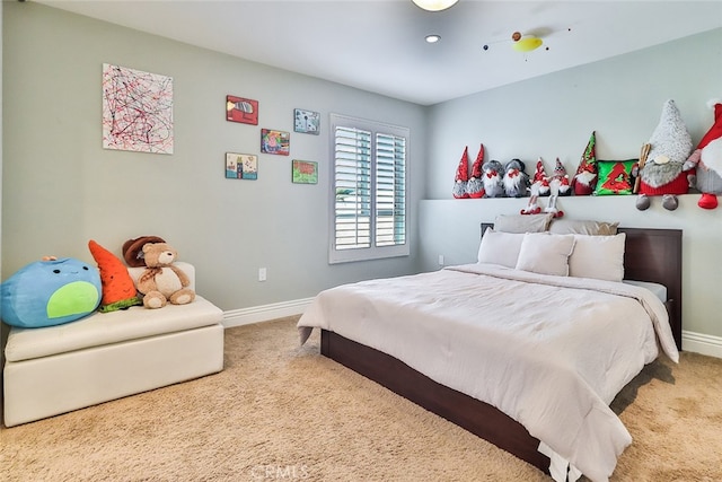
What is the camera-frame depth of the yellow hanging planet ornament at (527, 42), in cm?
292.6
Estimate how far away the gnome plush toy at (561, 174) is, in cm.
365.8
